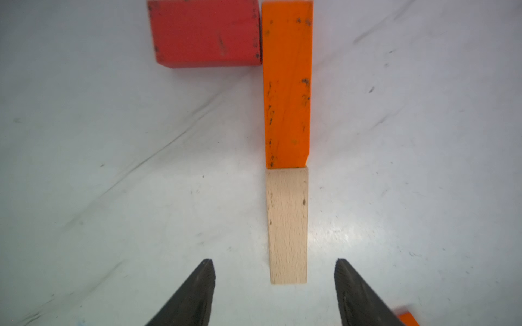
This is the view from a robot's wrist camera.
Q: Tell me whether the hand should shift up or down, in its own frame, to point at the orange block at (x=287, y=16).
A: up
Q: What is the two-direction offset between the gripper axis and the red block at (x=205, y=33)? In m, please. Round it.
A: 0.03 metres to the left, 0.10 metres up
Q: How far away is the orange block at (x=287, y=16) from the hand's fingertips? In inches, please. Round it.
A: approximately 5 inches
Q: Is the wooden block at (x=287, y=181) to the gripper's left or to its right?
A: right
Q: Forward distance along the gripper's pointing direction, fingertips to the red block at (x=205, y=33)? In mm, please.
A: approximately 53 millimetres
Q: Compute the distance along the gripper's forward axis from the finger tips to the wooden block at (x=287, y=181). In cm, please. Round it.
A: approximately 4 centimetres
